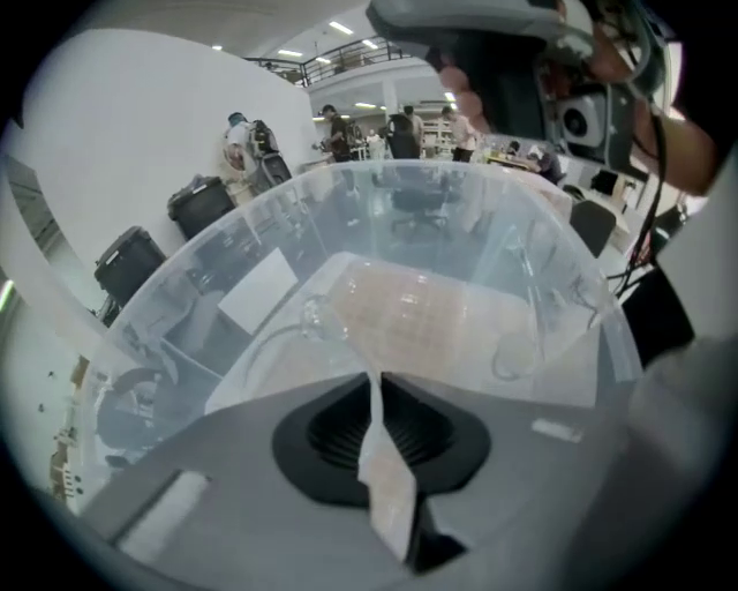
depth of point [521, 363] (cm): 29.1
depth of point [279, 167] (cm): 166.8
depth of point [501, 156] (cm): 185.1
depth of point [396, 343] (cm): 36.3
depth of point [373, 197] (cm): 38.5
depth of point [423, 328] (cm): 38.2
